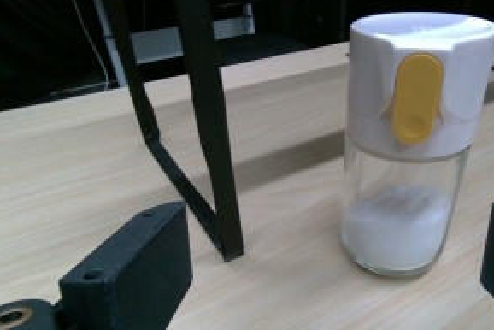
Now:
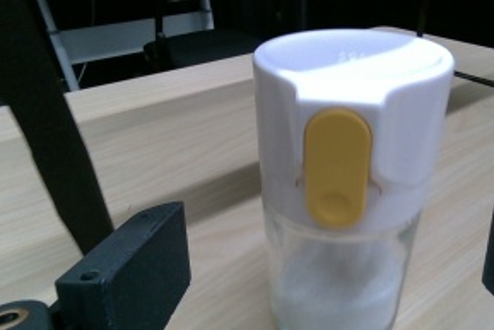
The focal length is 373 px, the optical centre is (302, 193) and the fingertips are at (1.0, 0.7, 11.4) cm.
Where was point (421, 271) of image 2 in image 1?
[463, 222]
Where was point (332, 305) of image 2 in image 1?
[395, 224]
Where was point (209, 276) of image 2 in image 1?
[284, 220]
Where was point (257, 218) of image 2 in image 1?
[321, 179]
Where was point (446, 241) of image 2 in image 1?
[485, 202]
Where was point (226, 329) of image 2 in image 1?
[303, 255]
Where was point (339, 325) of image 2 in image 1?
[400, 242]
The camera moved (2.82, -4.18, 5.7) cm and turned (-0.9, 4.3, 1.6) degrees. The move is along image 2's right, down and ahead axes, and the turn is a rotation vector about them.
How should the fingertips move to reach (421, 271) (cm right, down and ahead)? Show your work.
In image 1: (463, 222)
Lens distortion: small
Without the rotation = (463, 222) rotated by (0.9, -4.3, -1.6) degrees = (431, 211)
Disparity in y = 211 - 271 = -60 px
Pixels from centre = 211 - 193 = 18 px
Depth = (focal length * move down - pixels from centre * move ahead) / disparity = (373 * (-4.18) - 18 * 5.7) / (-60) = (-1559.14 - 102.6) / (-60) = -1661.74 / (-60) = 27.7 cm
Right of the camera = (x - centre x) * depth / focal length = (421 - 302) * 27.7 / 373 = 8.8 cm
Down from the camera = (y - centre y) * depth / focal length = (271 - 193) * 27.7 / 373 = 5.8 cm
Offset = (right, down, depth) - fingertips = (8.8, 5.8, 27.7) - (1.0, 0.7, 11.4) = (7.8, 5.1, 16.3) cm
If I closed now, would that point be between the fingertips? no
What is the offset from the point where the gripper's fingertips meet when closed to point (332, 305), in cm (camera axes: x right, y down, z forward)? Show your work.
In image 1: (395, 224)
Lens distortion: small
Without the rotation = (395, 224) rotated by (0.9, -4.3, -1.6) degrees = (366, 215)
Disparity in y = 215 - 305 = -90 px
Pixels from centre = 215 - 193 = 22 px
Depth = (focal length * move down - pixels from centre * move ahead) / disparity = (373 * (-4.18) - 22 * 5.7) / (-90) = (-1559.14 - 125.4) / (-90) = -1684.54 / (-90) = 18.7 cm
Right of the camera = (x - centre x) * depth / focal length = (332 - 302) * 18.7 / 373 = 1.5 cm
Down from the camera = (y - centre y) * depth / focal length = (305 - 193) * 18.7 / 373 = 5.6 cm
Offset = (right, down, depth) - fingertips = (1.5, 5.6, 18.7) - (1.0, 0.7, 11.4) = (0.5, 4.9, 7.3) cm
If I closed now, would that point be between the fingertips? no
